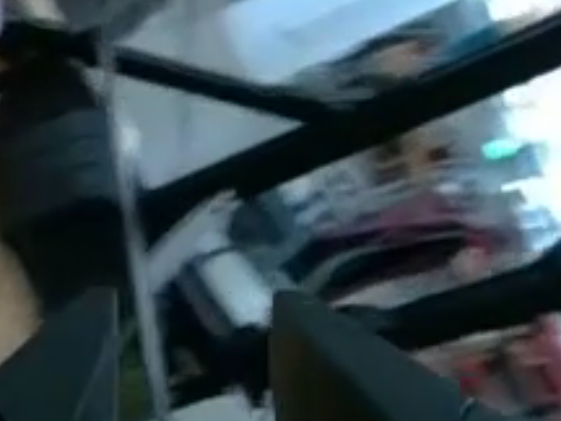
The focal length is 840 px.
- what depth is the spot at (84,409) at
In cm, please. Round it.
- 7 centimeters
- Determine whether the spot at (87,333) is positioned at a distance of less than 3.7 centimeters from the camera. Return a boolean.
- false
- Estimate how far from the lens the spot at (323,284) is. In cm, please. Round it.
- 324 centimeters
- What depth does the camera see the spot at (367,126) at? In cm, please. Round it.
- 76 centimeters
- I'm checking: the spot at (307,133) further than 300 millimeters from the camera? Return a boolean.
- true
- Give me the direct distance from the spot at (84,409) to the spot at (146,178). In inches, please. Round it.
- 30 inches
